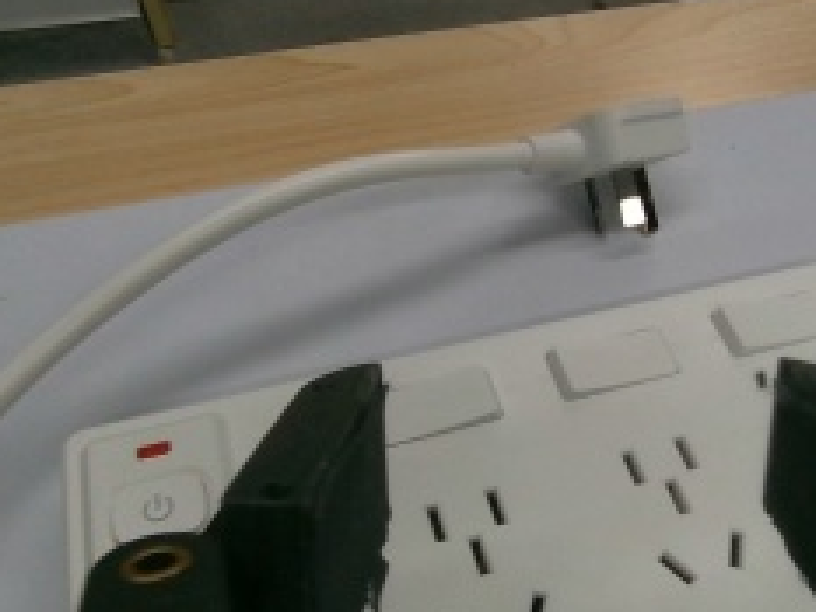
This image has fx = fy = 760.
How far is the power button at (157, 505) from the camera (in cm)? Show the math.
Real size ≈ 1.7 cm
Opposite edges: (114, 512), (204, 498)
Size in the image = sqrt((204 - 114)^2 + (512 - 498)^2) = 91 px
Distance from the camera = focal length * real size / size in the image = 760 * 1.7 / 91 = 14.2 cm
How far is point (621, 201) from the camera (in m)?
0.224
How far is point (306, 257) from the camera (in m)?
0.224
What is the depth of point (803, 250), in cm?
24.0
